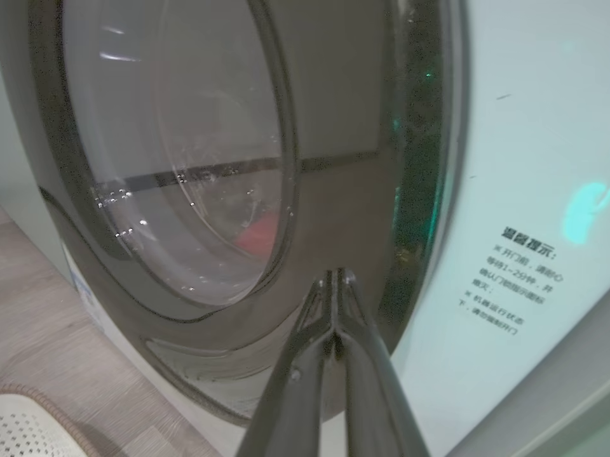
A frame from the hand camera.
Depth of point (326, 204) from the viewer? 15.3 cm.
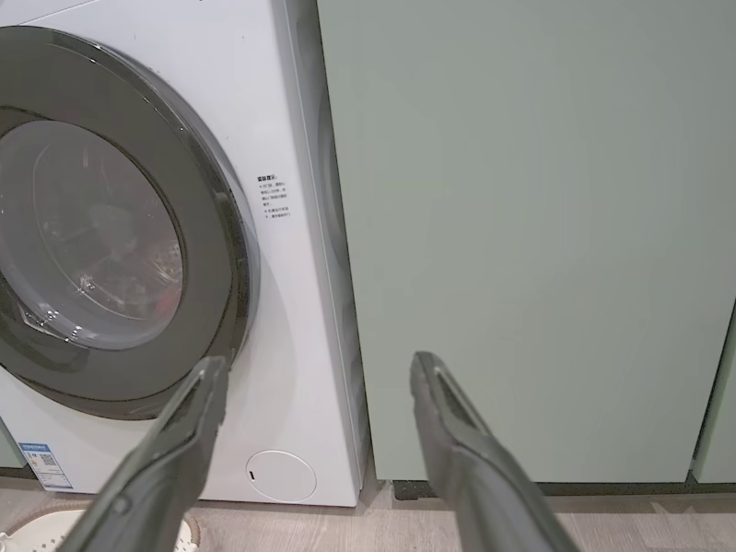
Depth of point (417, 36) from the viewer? 43.9 cm.
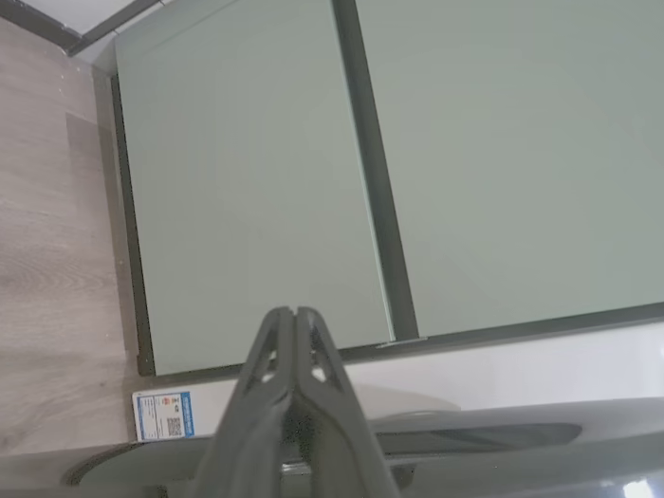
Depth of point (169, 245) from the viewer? 68.4 cm.
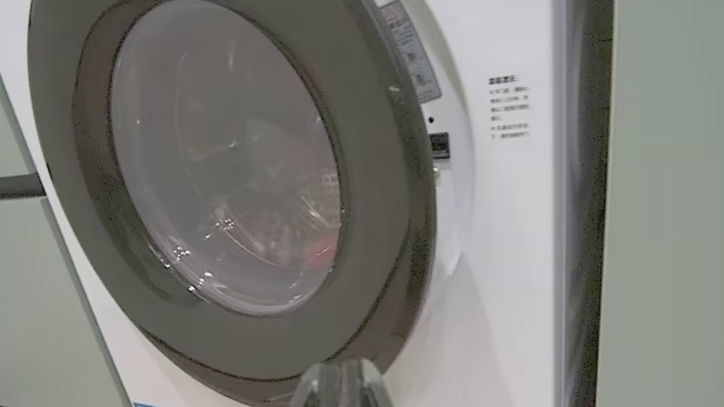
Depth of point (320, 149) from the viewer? 56.5 cm.
